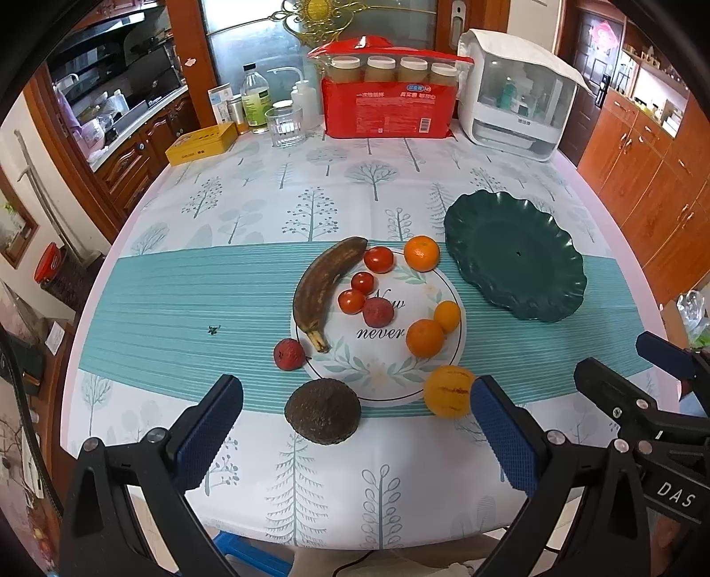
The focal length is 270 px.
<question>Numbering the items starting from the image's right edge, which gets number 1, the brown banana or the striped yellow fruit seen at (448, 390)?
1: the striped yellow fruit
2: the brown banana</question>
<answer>1: the striped yellow fruit</answer>
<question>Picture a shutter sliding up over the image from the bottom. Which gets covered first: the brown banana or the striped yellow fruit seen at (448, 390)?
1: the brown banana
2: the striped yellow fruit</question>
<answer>2: the striped yellow fruit</answer>
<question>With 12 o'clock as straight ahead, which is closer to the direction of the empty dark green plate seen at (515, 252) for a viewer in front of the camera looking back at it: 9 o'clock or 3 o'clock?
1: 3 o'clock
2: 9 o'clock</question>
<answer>2: 9 o'clock</answer>
